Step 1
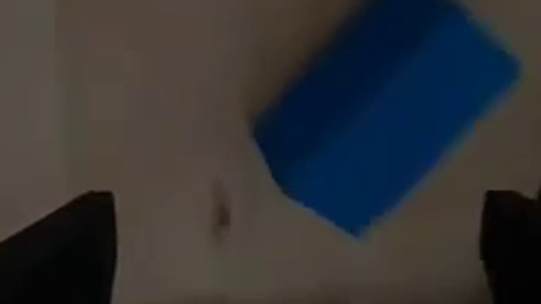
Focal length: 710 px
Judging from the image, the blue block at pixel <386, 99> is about 2.6 in long.
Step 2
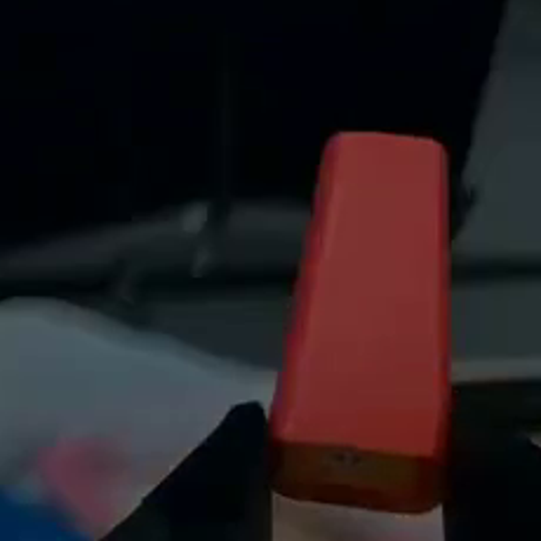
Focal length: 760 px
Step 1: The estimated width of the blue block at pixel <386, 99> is 1.8 in.
